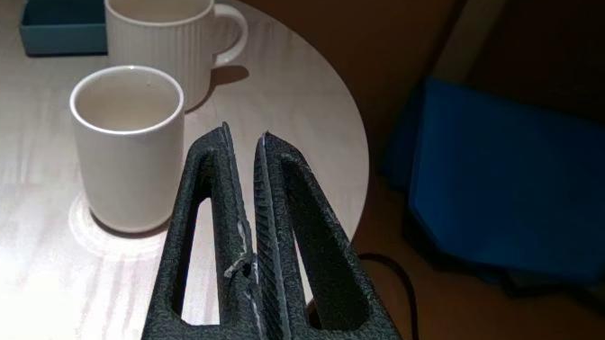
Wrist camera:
**how far away is pixel 141,174 from the camera in this shot**
33.7 cm.

**What's the depth of pixel 535,57 in this frame?**
83.9 cm.

**Give the depth of pixel 349,180 relative to the camera.**
44.6 cm.

